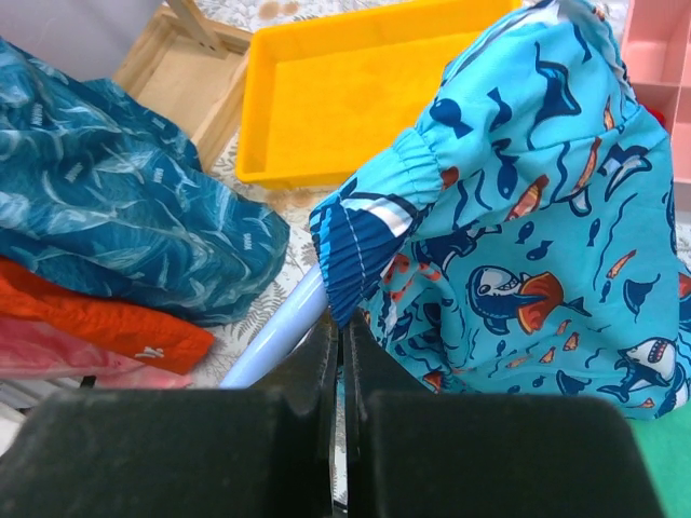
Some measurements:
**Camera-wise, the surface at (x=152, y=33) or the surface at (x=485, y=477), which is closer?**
Going with the surface at (x=485, y=477).

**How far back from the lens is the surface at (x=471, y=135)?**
4.7 inches, roughly.

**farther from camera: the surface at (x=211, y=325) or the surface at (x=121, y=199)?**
Farther: the surface at (x=211, y=325)

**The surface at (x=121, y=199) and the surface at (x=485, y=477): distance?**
About 19.6 inches.

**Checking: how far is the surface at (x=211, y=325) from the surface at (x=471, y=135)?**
I'd say 20.4 inches.

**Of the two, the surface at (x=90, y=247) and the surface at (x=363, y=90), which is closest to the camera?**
The surface at (x=90, y=247), it seems.

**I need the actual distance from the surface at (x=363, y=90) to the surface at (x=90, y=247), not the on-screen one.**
About 16.9 inches apart.

